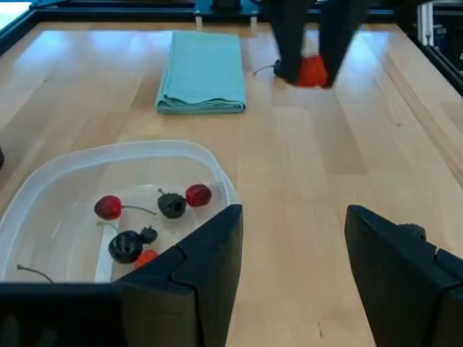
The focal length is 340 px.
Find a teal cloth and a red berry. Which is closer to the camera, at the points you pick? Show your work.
Teal cloth: pixel (203, 85), depth ≈ 45.5 cm
Red berry: pixel (108, 205), depth ≈ 30.0 cm
Depths: 30.0 < 45.5
Closer to the camera: red berry
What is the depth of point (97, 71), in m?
0.507
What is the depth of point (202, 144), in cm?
39.4
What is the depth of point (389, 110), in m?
0.459
